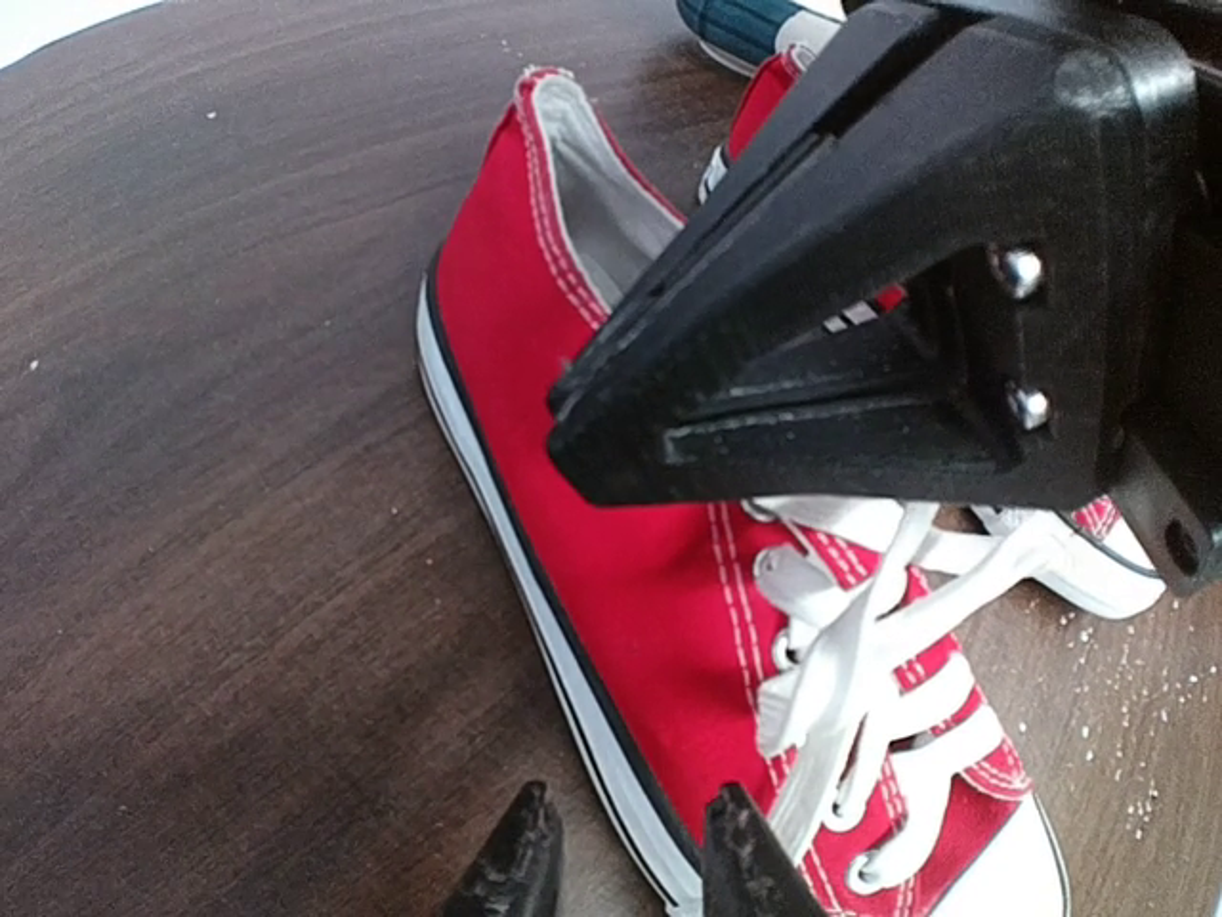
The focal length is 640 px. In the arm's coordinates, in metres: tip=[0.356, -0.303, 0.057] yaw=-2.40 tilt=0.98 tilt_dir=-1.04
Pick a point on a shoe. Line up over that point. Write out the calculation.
Shoe: at (722, 644)
Spot straight below the gripper: (571, 810)
Gap right in the picture ≈ 0.016 m
Gap up in the picture ≈ 0.030 m
Picture right, in the arm's axes = (cos(yaw), sin(yaw)) = (cos(-2.40), sin(-2.40)) = (-0.737, -0.675)
Picture up, in the arm's axes = (-sin(yaw), cos(yaw)) = (0.675, -0.737)
Move = gap right · picture right + gap up · picture up = 0.016 · (-0.737, -0.675) + 0.030 · (0.675, -0.737) = (0.008, -0.033) m
Goal = tip + move = (0.356, -0.303) + (0.008, -0.033) = (0.364, -0.336) m
Distance to move = √(0.008² + (-0.033)²) = 0.034 m
Lined up already (within 0.02 m)? 0.034 ≥ 0.02, so no
